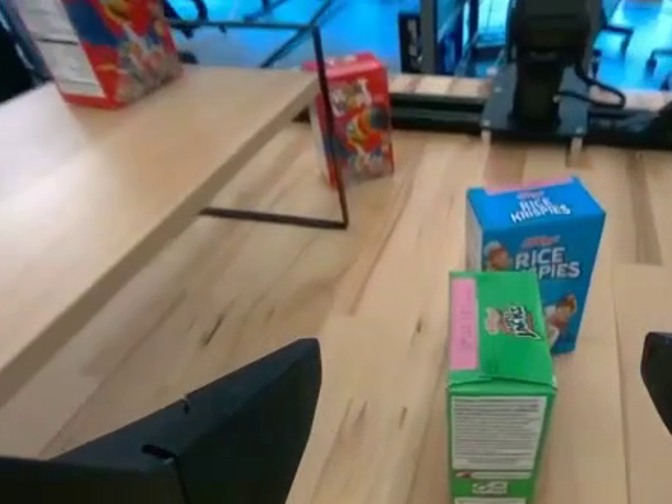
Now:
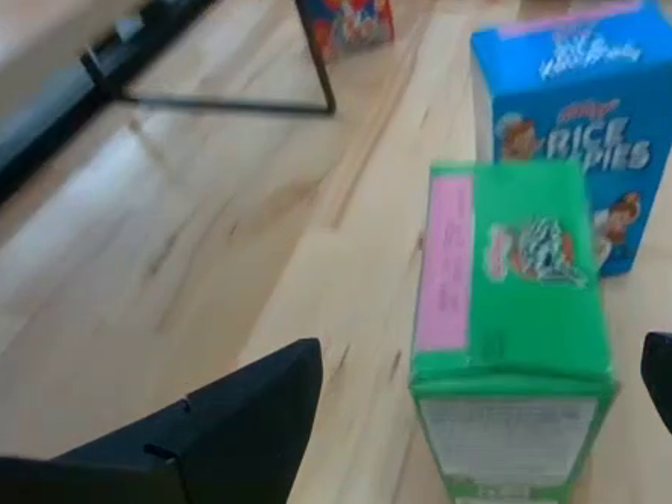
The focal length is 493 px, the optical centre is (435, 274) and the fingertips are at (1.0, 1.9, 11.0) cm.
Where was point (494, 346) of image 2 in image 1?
[492, 367]
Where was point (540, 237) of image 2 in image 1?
[514, 315]
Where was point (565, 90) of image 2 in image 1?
[526, 229]
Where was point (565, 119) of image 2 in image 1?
[526, 246]
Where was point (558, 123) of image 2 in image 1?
[522, 248]
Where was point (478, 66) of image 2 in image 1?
[472, 211]
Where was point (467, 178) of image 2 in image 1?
[472, 279]
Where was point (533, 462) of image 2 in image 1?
[510, 451]
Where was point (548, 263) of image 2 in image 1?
[519, 328]
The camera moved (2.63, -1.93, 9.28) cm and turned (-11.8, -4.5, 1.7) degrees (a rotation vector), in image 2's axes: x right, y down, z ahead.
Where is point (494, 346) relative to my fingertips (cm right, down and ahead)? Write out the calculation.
Match in image 1: (492, 367)
Lens distortion: small
Without the rotation = (492, 367) rotated by (11.8, 4.5, -1.7) degrees = (532, 263)
Shift in y = 263 - 346 = -83 px
Pixels from centre = 263 - 274 = -11 px
Depth = (focal length · move down - pixels from centre · move ahead) / shift = (493 · (-1.93) - (-11) · 9.28) / (-83) = (-951.49 - (-102.08)) / (-83) = -849.41 / (-83) = 10.2 cm
Right of the camera = (x - centre x) · depth / focal length = (494 - 435) · 10.2 / 493 = 1.2 cm
Down from the camera = (y - centre y) · depth / focal length = (346 - 274) · 10.2 / 493 = 1.5 cm
Offset = (right, down, depth) - fingertips = (1.2, 1.5, 10.2) - (1.0, 1.9, 11.0) = (0.2, -0.4, -0.8) cm
Is that point where the fingertips would close? yes
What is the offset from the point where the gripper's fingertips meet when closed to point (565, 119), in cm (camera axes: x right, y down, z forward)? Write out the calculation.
Match in image 1: (526, 246)
Lens distortion: small, but there's too little parallax to triangulate reliably
Depth ≈ 17.4 cm
Right of the camera = (x - centre x) · depth / focal length = (565 - 435) · 17.4 / 493 = 4.6 cm
Down from the camera = (y - centre y) · depth / focal length = (119 - 274) · 17.4 / 493 = -5.5 cm
Offset = (right, down, depth) - fingertips = (4.6, -5.5, 17.4) - (1.0, 1.9, 11.0) = (3.6, -7.4, 6.4) cm
Is that point where the fingertips would close? no
